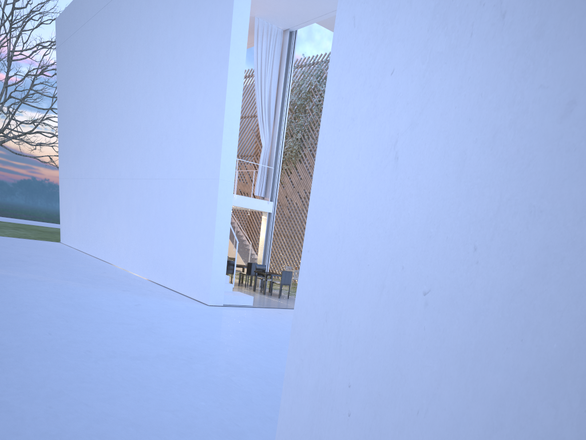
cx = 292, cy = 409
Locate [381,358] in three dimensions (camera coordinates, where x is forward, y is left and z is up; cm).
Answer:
(95, -18, 10)

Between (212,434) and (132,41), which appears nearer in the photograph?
(212,434)

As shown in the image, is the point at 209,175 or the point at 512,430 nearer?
the point at 512,430

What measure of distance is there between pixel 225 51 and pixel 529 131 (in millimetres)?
5385

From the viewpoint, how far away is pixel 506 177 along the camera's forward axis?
2.34 feet

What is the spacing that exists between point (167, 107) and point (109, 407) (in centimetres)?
536

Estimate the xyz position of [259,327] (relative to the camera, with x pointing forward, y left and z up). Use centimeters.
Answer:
(485, 35, 85)

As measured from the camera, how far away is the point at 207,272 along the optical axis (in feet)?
18.4

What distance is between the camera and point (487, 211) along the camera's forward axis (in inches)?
29.2

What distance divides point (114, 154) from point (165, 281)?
111 inches

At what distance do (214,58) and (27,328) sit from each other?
367cm

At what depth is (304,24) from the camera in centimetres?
668

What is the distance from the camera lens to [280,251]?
10217 mm

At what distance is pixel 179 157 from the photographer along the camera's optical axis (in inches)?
232

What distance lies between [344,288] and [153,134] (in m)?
6.74

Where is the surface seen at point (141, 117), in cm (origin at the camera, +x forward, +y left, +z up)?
(670, 216, 415)

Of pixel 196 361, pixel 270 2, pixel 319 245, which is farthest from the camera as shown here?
pixel 270 2

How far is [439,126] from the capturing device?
80 cm

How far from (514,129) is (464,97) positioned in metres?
0.12

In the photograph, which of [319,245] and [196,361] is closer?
[319,245]

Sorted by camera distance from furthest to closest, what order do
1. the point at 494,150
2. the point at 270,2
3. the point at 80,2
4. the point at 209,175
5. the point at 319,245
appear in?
1. the point at 80,2
2. the point at 270,2
3. the point at 209,175
4. the point at 319,245
5. the point at 494,150

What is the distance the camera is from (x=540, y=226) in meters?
0.68

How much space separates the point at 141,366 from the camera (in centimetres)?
303
